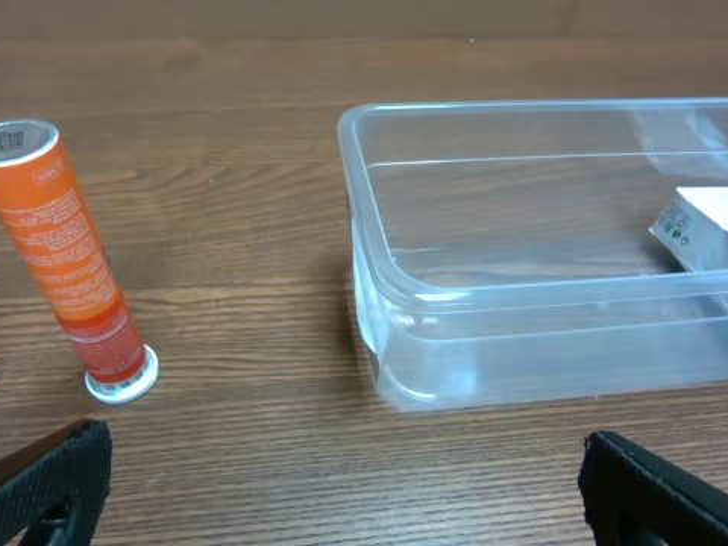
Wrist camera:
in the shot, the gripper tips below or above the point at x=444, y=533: above
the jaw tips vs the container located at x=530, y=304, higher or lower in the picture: lower
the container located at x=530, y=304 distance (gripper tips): 112 mm
